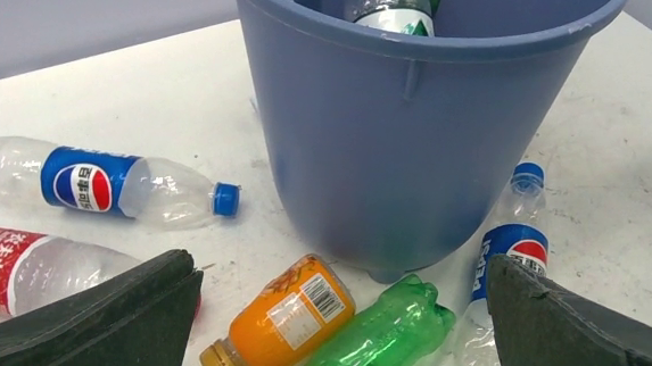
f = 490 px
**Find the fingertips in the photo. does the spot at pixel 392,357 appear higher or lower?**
The spot at pixel 392,357 is lower in the photo.

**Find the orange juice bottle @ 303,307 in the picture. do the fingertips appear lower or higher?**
In the picture, the fingertips appear higher than the orange juice bottle @ 303,307.

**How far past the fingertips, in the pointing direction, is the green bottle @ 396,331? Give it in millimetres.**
79 millimetres ahead.

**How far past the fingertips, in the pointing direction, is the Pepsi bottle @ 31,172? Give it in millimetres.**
218 millimetres ahead.

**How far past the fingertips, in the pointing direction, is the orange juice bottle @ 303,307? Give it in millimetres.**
91 millimetres ahead.

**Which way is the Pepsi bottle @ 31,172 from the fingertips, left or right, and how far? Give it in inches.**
It's 11.4 inches to the left.

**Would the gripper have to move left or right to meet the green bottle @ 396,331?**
From what I can see, right.

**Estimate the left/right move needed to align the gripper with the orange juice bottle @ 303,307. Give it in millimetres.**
Around 35 millimetres to the left.

